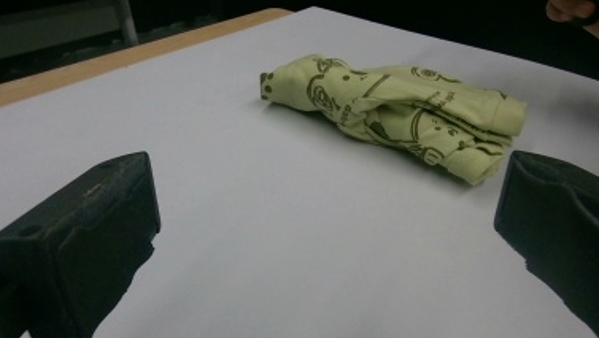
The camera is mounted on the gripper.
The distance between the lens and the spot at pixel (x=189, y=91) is 36.8 centimeters.
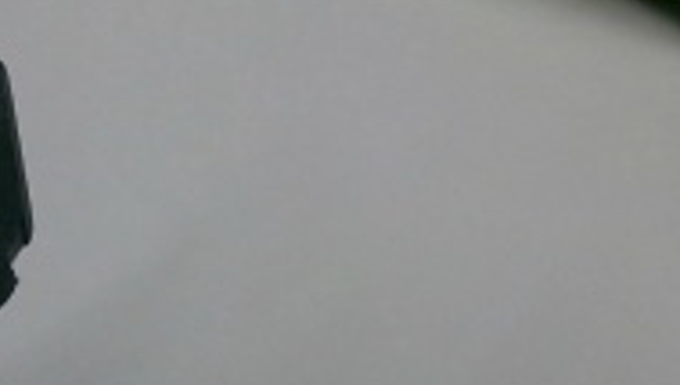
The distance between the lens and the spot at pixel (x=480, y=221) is 19.8 centimeters.
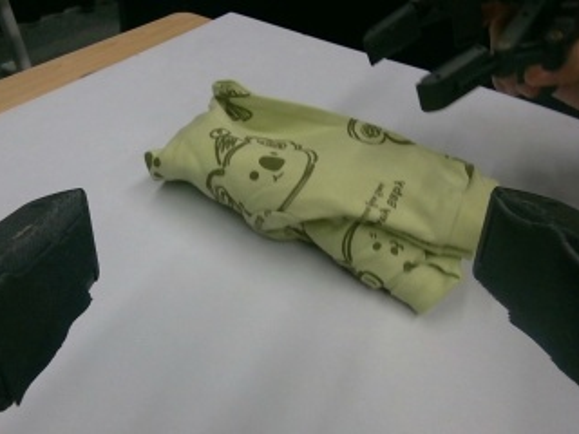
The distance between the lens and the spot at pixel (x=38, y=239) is 6.6 centimeters.
